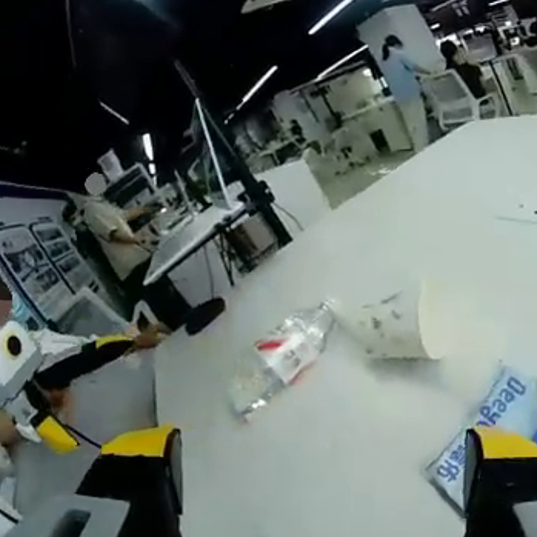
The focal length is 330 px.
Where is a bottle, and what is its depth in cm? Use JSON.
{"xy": [290, 350], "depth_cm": 33.8}
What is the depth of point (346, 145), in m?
4.707
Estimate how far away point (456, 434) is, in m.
0.213
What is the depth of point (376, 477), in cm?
21.7
